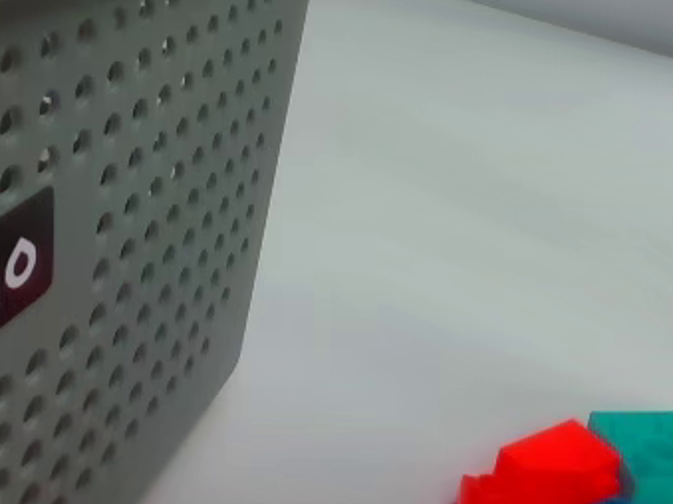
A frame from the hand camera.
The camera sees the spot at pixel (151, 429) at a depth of 0.291 m.
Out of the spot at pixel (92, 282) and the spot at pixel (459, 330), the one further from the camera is the spot at pixel (459, 330).
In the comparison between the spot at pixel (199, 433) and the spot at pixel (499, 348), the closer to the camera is the spot at pixel (199, 433).
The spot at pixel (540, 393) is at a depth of 0.393 m.
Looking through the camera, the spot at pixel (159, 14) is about 0.226 m away.
